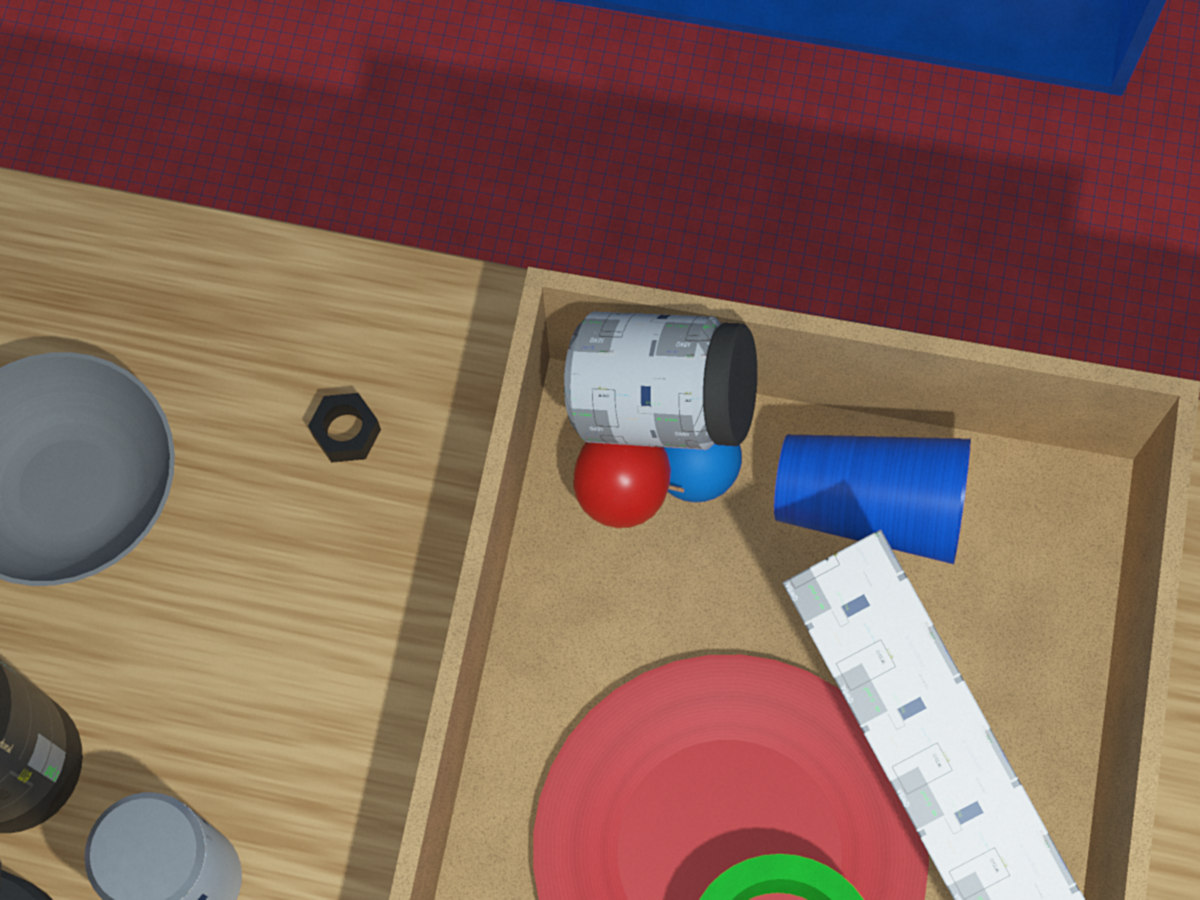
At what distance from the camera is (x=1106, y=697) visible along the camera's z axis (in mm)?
1267

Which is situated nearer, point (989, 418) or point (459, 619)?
point (459, 619)

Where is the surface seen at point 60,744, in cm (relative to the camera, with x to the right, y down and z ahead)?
(-31.7, 17.3, 121.8)

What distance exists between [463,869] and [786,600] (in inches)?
10.14

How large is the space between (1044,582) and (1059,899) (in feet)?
0.92

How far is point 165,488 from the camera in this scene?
127.6cm

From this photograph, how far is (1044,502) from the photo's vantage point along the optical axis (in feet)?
4.30

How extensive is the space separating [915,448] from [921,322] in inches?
40.60

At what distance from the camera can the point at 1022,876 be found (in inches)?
41.73

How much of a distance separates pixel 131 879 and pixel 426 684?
9.13 inches

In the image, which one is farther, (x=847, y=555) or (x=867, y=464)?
(x=867, y=464)

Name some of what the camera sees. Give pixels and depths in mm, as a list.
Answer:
- jar [661,380]: 1171 mm
- nut [338,409]: 1325 mm

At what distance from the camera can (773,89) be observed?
2311 mm

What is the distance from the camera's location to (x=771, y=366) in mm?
1285

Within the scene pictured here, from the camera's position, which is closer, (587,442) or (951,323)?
(587,442)

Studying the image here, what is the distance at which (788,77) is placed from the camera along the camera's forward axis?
7.598 ft

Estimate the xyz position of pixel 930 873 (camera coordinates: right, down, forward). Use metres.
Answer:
(0.197, 0.252, 1.236)

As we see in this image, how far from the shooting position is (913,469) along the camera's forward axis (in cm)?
119.9
